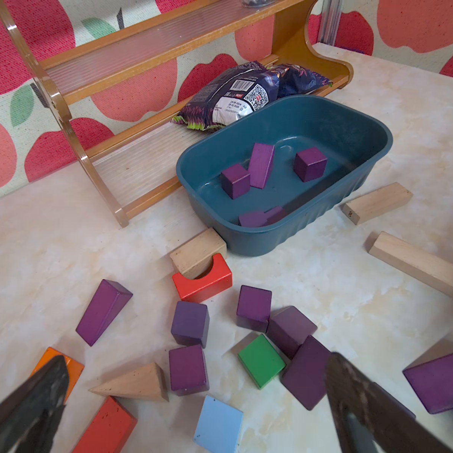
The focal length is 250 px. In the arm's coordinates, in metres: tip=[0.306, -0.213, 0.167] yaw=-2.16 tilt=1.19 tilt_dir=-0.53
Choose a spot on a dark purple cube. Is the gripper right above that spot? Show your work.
Dark purple cube: pixel (309, 164)
Going straight down, the gripper lands at: (217, 410)
Gap right in the picture ≈ 0.136 m
Gap up in the picture ≈ 0.245 m
Picture right, in the arm's axes = (cos(yaw), sin(yaw)) = (cos(-2.16), sin(-2.16)) = (-0.556, -0.831)
Picture up, in the arm's axes = (-sin(yaw), cos(yaw)) = (0.831, -0.556)
Move = gap right × picture right + gap up × picture up = 0.136 × (-0.556, -0.831) + 0.245 × (0.831, -0.556) = (0.128, -0.249) m
Goal = tip + move = (0.306, -0.213) + (0.128, -0.249) = (0.434, -0.462) m
Length of the move = √(0.128² + (-0.249)²) = 0.280 m
Lined up (within 0.02 m)? 0.280 ≥ 0.02, so no
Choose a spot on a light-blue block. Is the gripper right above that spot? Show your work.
Light-blue block: pixel (221, 419)
Going straight down, the gripper lands at: (217, 410)
Gap right in the picture ≈ 0.003 m
Gap up in the picture ≈ -0.006 m
Picture right, in the arm's axes = (cos(yaw), sin(yaw)) = (cos(-2.16), sin(-2.16)) = (-0.556, -0.831)
Picture up, in the arm's axes = (-sin(yaw), cos(yaw)) = (0.831, -0.556)
Move = gap right × picture right + gap up × picture up = 0.003 × (-0.556, -0.831) + (-0.006) × (0.831, -0.556) = (-0.007, 0.001) m
Goal = tip + move = (0.306, -0.213) + (-0.007, 0.001) = (0.299, -0.212) m
Length of the move = √((-0.007)² + 0.001²) = 0.007 m
Lined up (within 0.02 m)? 0.007 < 0.02, so yes
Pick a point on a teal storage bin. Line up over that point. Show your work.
Teal storage bin: pixel (299, 123)
Going straight down, the gripper lands at: (217, 410)
Gap right in the picture ≈ 0.148 m
Gap up in the picture ≈ 0.338 m
Picture right, in the arm's axes = (cos(yaw), sin(yaw)) = (cos(-2.16), sin(-2.16)) = (-0.556, -0.831)
Picture up, in the arm's axes = (-sin(yaw), cos(yaw)) = (0.831, -0.556)
Move = gap right × picture right + gap up × picture up = 0.148 × (-0.556, -0.831) + 0.338 × (0.831, -0.556) = (0.199, -0.311) m
Goal = tip + move = (0.306, -0.213) + (0.199, -0.311) = (0.505, -0.524) m
Length of the move = √(0.199² + (-0.311)²) = 0.369 m
Already lined up (within 0.02 m)? 0.369 ≥ 0.02, so no
